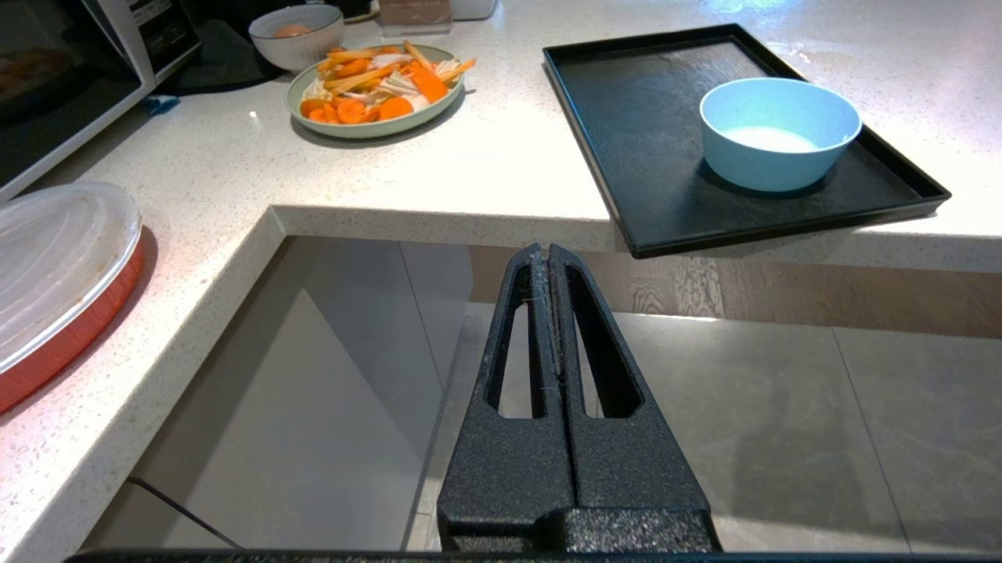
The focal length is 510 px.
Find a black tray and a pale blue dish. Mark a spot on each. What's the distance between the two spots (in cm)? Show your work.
Black tray: pixel (635, 80), depth ≈ 56.1 cm
Pale blue dish: pixel (780, 126), depth ≈ 45.6 cm
Gap across the image ≈ 13.4 cm
Depth gap = 56.1 - 45.6 = 10.5 cm
Distance = sqrt(gap across the image^2 + depth gap^2) = sqrt(13.4^2 + 10.5^2) = 17.0 cm
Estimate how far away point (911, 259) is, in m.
0.400
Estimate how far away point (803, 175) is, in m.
0.392
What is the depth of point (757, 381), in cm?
121.5
